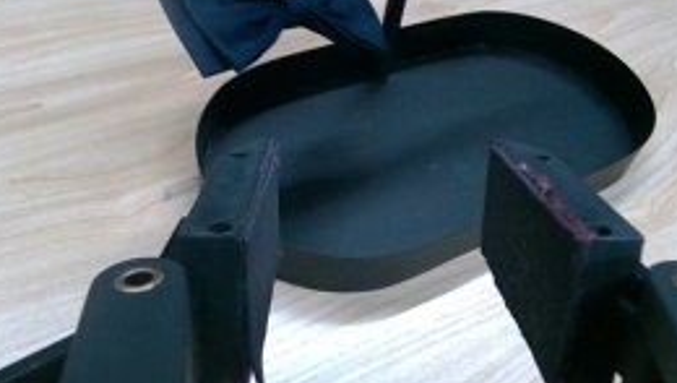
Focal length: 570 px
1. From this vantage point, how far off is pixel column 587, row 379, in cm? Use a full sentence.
Looking through the camera, pixel column 587, row 379 is about 8.0 centimetres away.
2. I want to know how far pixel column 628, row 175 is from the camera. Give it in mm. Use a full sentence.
The distance from the camera to pixel column 628, row 175 is 354 millimetres.
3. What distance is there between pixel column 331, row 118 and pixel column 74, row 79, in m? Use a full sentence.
The real-world distance between pixel column 331, row 118 and pixel column 74, row 79 is approximately 0.166 metres.
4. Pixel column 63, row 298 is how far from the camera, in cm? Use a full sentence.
Looking through the camera, pixel column 63, row 298 is about 25.3 centimetres away.
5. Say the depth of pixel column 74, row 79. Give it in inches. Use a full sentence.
In this image, the depth of pixel column 74, row 79 is roughly 13.8 inches.
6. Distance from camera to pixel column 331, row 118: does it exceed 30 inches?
no
